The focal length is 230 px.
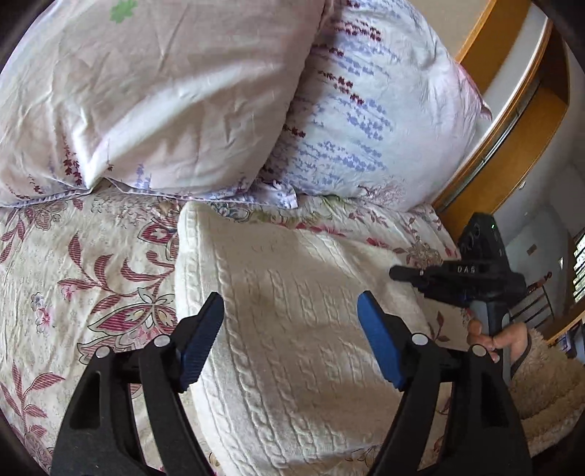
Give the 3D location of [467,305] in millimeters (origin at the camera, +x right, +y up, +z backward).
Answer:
(188, -71, -179)

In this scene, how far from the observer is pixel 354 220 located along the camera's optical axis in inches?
13.99

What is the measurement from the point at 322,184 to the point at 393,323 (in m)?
0.271

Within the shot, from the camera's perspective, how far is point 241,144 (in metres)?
0.211

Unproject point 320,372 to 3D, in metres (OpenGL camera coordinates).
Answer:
(0.020, -0.092, -0.136)

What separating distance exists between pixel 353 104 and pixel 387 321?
26.6 centimetres

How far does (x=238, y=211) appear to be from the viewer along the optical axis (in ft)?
0.892

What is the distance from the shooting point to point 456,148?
316mm

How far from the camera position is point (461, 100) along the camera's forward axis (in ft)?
0.824

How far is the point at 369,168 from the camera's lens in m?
0.315

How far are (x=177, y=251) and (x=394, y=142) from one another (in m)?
0.319

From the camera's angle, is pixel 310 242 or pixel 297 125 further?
pixel 297 125

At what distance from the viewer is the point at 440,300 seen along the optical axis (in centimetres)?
21.0

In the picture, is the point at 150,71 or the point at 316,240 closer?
the point at 150,71

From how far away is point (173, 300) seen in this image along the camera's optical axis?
0.175 metres

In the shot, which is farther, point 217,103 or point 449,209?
point 449,209

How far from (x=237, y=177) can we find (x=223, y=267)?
0.122 m

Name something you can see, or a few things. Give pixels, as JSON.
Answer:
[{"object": "wooden headboard", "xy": [512, 153]}, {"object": "cream cable-knit garment", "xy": [292, 329]}, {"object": "floral bedspread", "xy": [72, 274]}, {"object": "fluffy beige sleeve", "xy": [548, 376]}]
